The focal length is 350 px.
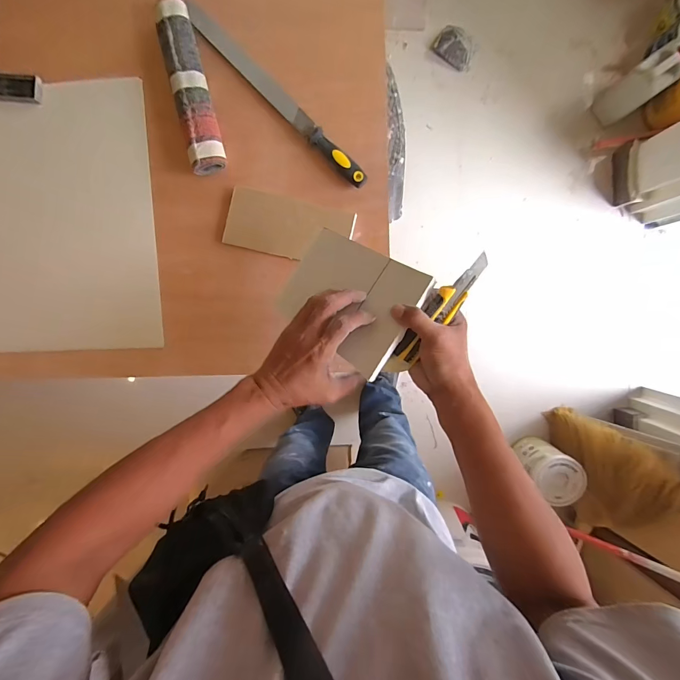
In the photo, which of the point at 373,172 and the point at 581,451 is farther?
the point at 581,451

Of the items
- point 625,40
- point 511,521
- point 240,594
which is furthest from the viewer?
point 625,40

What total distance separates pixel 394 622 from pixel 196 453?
238 mm

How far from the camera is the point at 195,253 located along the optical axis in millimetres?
605

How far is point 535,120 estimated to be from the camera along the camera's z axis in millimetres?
1354

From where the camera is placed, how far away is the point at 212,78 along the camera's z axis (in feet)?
1.897

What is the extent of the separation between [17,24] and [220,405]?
0.781 meters

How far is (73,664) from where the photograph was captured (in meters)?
0.235

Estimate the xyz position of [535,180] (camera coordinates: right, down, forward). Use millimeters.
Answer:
(763, -625, 1371)

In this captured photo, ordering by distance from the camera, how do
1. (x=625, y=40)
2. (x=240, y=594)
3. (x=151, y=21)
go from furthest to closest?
(x=625, y=40), (x=151, y=21), (x=240, y=594)

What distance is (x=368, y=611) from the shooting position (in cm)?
26.3

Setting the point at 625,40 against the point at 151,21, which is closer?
the point at 151,21

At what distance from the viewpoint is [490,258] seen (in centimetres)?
147.5

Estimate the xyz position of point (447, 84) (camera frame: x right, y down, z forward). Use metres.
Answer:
(0.405, -0.962, 1.321)

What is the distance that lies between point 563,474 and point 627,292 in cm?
77.7

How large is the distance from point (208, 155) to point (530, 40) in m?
1.387

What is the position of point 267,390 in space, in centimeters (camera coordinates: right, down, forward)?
(-8.4, 5.8, 40.6)

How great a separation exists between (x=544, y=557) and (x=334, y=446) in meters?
1.149

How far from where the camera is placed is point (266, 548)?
337 millimetres

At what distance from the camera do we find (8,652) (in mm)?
221

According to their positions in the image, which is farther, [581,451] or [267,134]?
[581,451]

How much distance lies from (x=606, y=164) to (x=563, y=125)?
0.721 ft

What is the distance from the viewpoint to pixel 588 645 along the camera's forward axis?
0.263 meters
